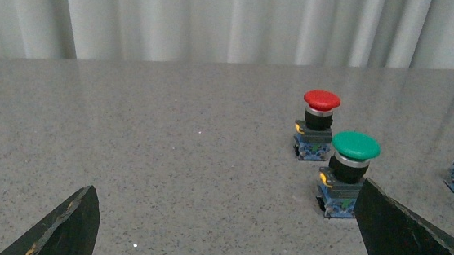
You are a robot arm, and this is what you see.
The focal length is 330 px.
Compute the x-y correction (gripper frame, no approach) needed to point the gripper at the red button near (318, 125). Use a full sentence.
The in-plane displacement from the gripper axis to the red button near (318, 125) amounts to 129mm right and 112mm down.
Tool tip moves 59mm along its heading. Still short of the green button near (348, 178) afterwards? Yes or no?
Yes
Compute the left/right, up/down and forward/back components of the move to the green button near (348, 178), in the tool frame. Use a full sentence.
In the end effector's own frame, reaching the green button near (348, 178) takes a move of 124mm right, 111mm down and 139mm forward.
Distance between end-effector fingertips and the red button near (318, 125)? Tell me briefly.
Distance from the fingertips to the red button near (318, 125): 288mm.
